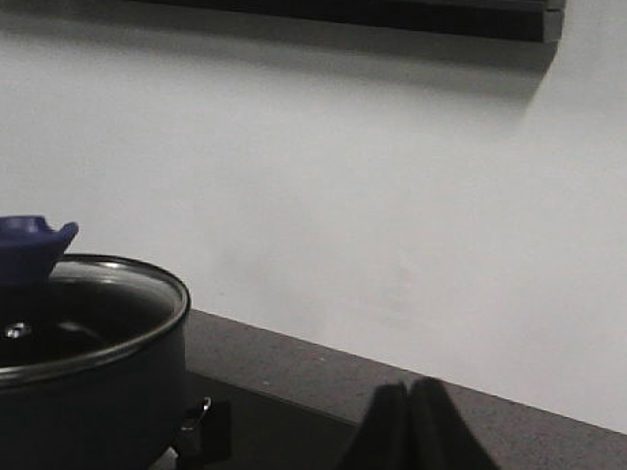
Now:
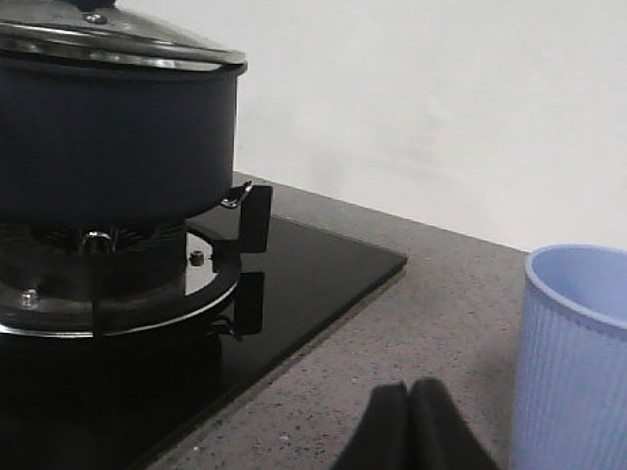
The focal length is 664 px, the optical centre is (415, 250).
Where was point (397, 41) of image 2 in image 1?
[362, 197]
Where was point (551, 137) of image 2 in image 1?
[521, 291]
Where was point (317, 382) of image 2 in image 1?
out of view
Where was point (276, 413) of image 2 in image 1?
out of view
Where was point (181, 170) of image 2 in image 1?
[123, 440]
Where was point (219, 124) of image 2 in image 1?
[162, 380]
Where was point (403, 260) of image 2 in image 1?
hidden
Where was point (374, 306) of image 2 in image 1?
out of view
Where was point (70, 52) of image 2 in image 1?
out of view
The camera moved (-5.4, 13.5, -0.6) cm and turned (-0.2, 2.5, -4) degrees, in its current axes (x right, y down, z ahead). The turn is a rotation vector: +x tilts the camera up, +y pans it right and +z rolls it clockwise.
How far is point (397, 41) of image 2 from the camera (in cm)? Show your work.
Same point in image 1: (362, 197)
Lens distortion: small
Without the rotation = (362, 197) rotated by (0.2, -2.5, 4) degrees = (337, 190)
Parallax in y = 190 - 41 = 149 px
Pixels from centre = 190 - 250 = -60 px
Depth = (focal length * move down - pixels from centre * move ahead) / parallax = (664 * 13.5 - (-60) * (-0.6)) / 149 = (8964 - 36) / 149 = 8928 / 149 = 59.9 cm
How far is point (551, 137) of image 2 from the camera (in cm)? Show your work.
Same point in image 1: (521, 291)
Lens distortion: small
Without the rotation = (521, 291) rotated by (0.2, -2.5, 4) degrees = (488, 295)
Parallax in y = 295 - 137 = 158 px
Pixels from centre = 295 - 250 = 45 px
Depth = (focal length * move down - pixels from centre * move ahead) / parallax = (664 * 13.5 - 45 * (-0.6)) / 158 = (8964 - (-27)) / 158 = 8991 / 158 = 56.9 cm
